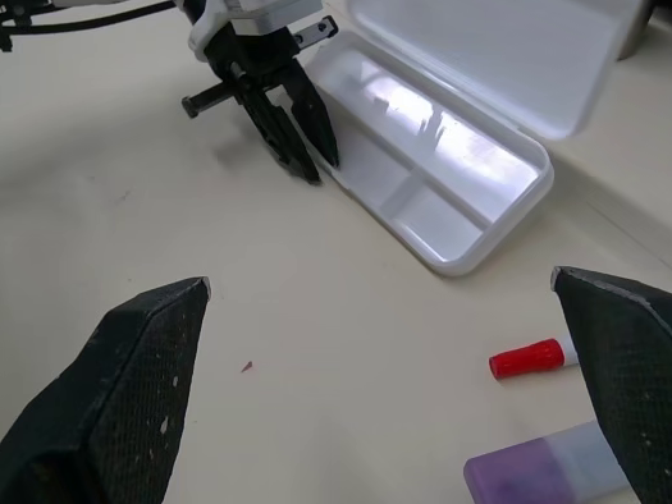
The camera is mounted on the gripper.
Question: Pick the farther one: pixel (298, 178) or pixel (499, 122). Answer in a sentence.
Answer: For pixel (298, 178) versus pixel (499, 122), the deeper object is pixel (298, 178).

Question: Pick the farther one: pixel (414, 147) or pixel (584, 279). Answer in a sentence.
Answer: For pixel (414, 147) versus pixel (584, 279), the deeper object is pixel (414, 147).

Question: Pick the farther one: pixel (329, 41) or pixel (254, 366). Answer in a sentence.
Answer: For pixel (329, 41) versus pixel (254, 366), the deeper object is pixel (329, 41).

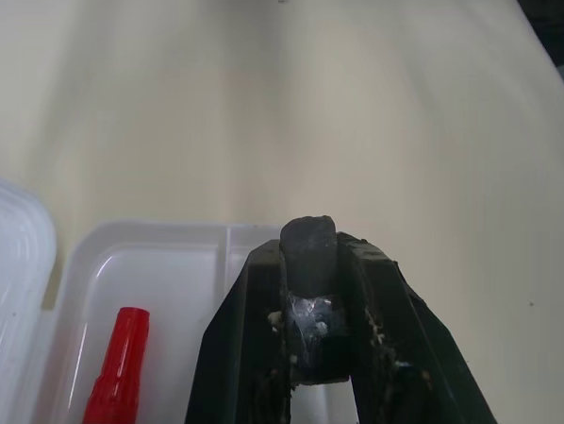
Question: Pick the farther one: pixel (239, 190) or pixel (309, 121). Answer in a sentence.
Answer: For pixel (239, 190) versus pixel (309, 121), the deeper object is pixel (309, 121).

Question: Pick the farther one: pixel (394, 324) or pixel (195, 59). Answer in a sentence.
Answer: For pixel (394, 324) versus pixel (195, 59), the deeper object is pixel (195, 59).

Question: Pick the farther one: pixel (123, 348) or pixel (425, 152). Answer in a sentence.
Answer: For pixel (123, 348) versus pixel (425, 152), the deeper object is pixel (425, 152).

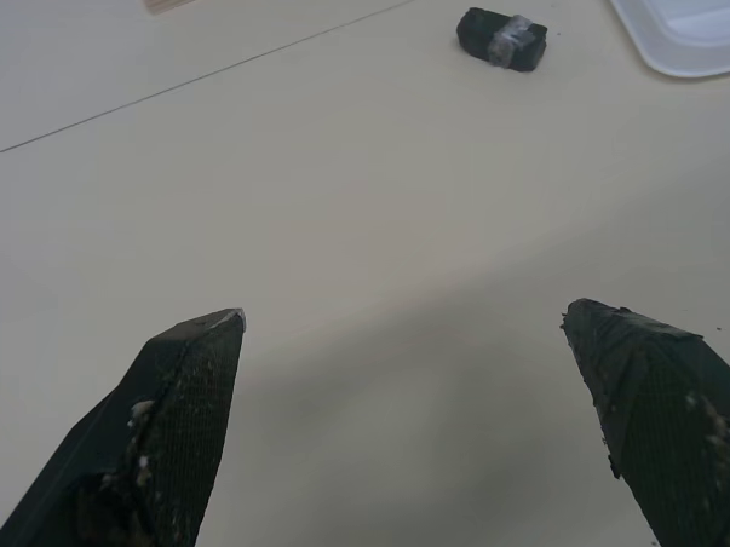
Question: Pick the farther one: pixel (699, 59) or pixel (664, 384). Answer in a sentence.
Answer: For pixel (699, 59) versus pixel (664, 384), the deeper object is pixel (699, 59).

